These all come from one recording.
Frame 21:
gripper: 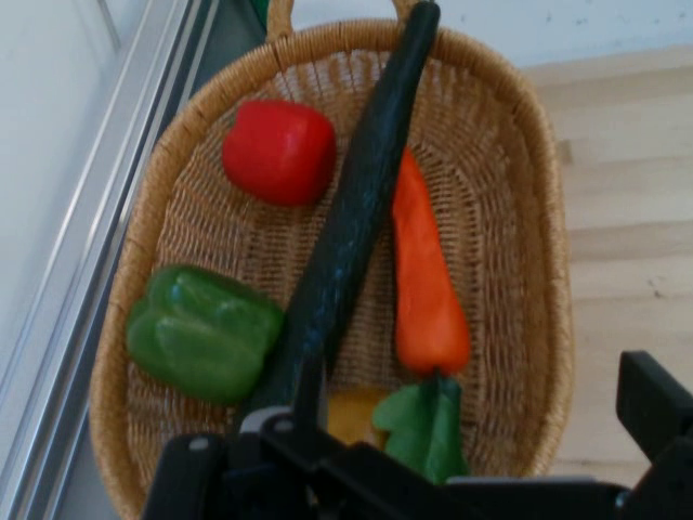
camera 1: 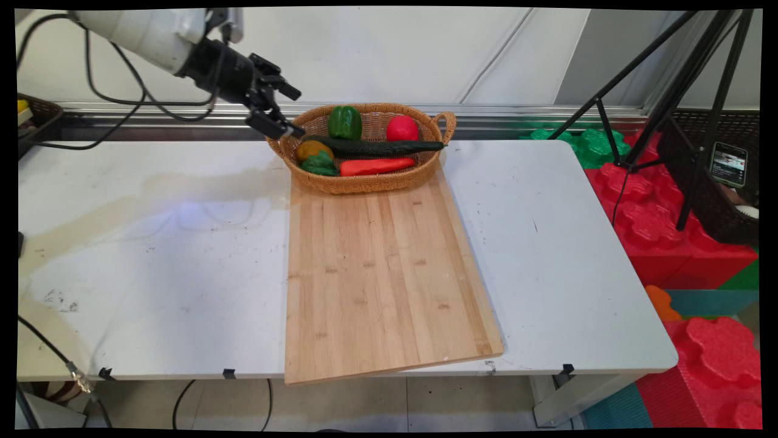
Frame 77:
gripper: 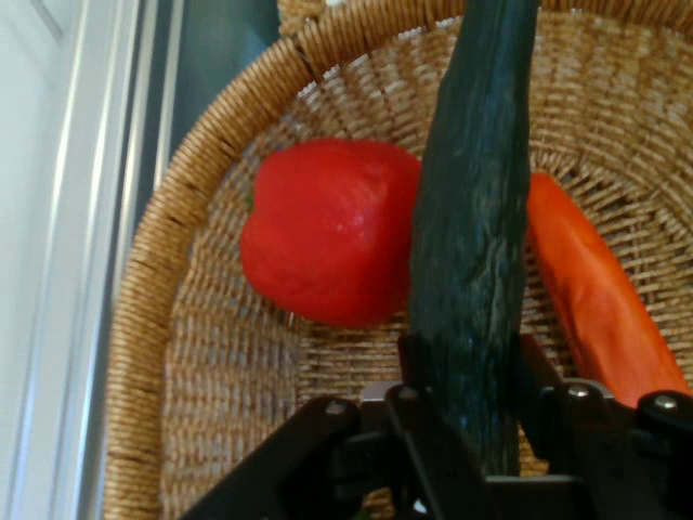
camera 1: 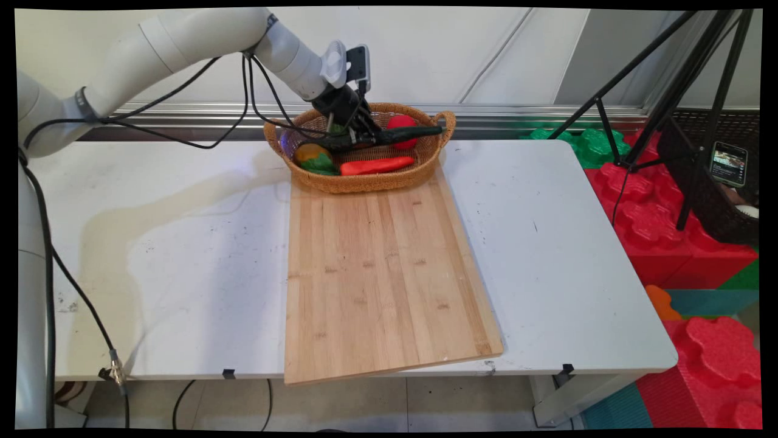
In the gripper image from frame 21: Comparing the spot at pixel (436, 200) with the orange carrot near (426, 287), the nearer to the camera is the orange carrot near (426, 287).
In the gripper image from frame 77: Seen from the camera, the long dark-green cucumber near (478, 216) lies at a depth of 0.163 m.
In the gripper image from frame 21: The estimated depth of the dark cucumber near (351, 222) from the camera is 0.395 m.
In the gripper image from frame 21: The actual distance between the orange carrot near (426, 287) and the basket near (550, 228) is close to 0.079 m.
